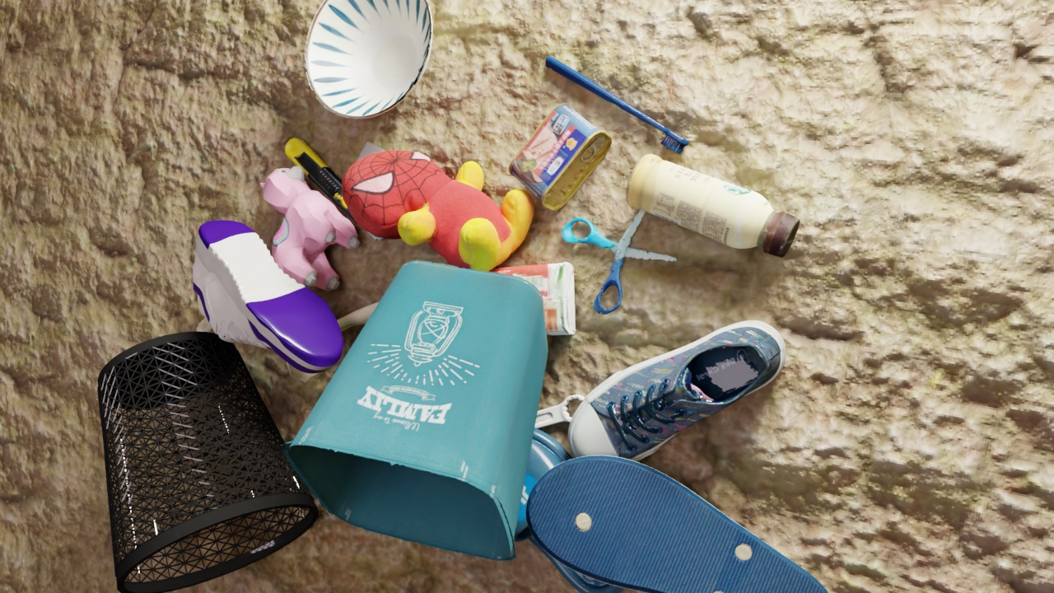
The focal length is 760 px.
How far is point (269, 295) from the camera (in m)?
0.827
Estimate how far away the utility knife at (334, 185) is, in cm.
94.6
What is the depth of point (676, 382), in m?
0.680
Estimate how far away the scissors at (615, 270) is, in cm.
79.0
